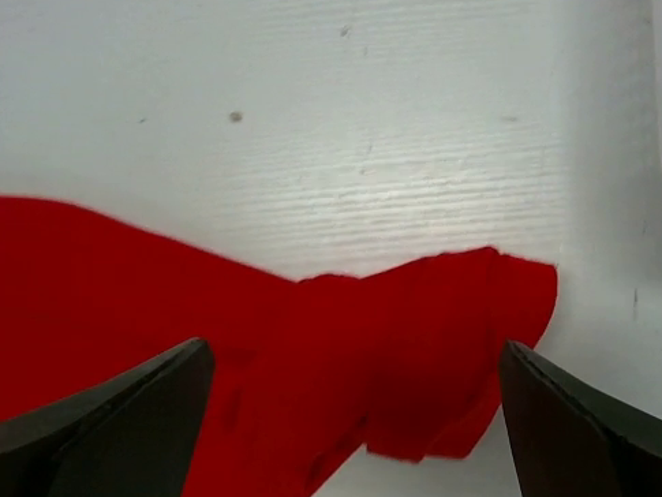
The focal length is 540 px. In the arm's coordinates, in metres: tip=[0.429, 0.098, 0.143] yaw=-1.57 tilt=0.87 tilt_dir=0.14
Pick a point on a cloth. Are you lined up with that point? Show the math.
Cloth: at (63, 295)
Spot straight below the gripper: (401, 322)
Offset right in the image ≈ -0.196 m
Offset up in the image ≈ 0.010 m
Image right, in the arm's axes = (cos(yaw), sin(yaw)) = (cos(-1.57), sin(-1.57)) = (0.001, -1.000)
Image up, in the arm's axes = (-sin(yaw), cos(yaw)) = (1.000, 0.001)
Move = offset right · image right + offset up · image up = -0.196 · (0.001, -1.000) + 0.010 · (1.000, 0.001) = (0.010, 0.196) m
Goal = tip + move = (0.429, 0.098) + (0.010, 0.196) = (0.439, 0.294) m
Distance to move = √(0.010² + 0.196²) = 0.196 m
Lined up (within 0.02 m)? 0.196 ≥ 0.02, so no
